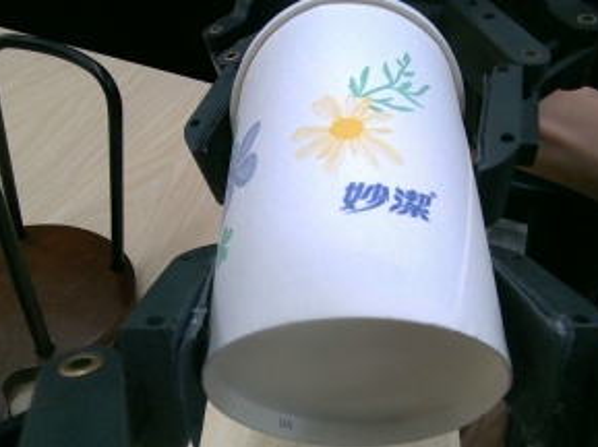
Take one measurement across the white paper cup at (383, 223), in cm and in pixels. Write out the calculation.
Real size ≈ 4.4 cm
Endpoints: (224, 223), (483, 223)
Size in pixels = 483 − 224 = 259 px
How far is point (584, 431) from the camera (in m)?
0.07
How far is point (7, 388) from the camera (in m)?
0.20
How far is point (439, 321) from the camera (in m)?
0.06
